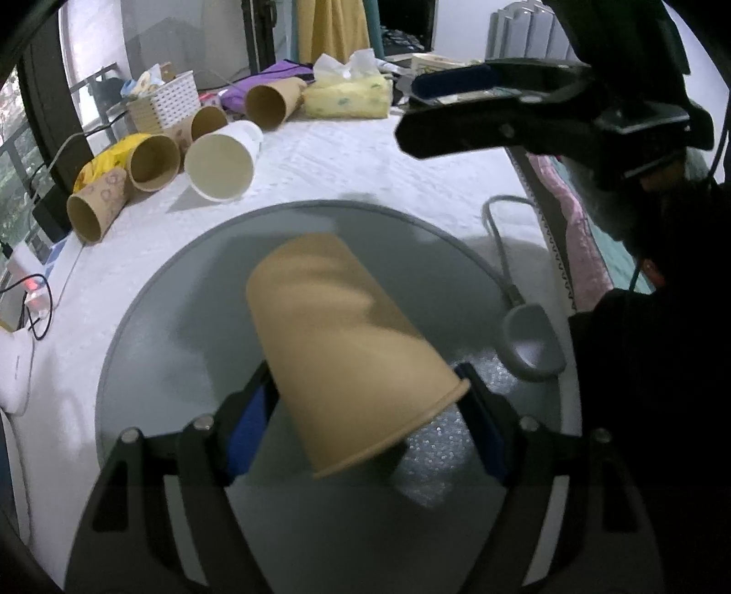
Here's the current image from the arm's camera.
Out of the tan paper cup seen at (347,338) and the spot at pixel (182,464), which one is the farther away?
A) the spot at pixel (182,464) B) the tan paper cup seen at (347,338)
B) the tan paper cup seen at (347,338)
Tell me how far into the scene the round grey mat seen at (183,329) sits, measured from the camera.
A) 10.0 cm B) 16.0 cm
B) 16.0 cm
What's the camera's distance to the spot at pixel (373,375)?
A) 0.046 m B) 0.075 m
B) 0.075 m
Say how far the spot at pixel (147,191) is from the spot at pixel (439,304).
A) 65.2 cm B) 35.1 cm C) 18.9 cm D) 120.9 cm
B) 35.1 cm
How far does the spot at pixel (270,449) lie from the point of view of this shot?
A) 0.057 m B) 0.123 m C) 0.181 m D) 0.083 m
B) 0.123 m
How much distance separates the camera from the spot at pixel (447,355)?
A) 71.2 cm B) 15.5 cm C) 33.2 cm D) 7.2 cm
B) 15.5 cm
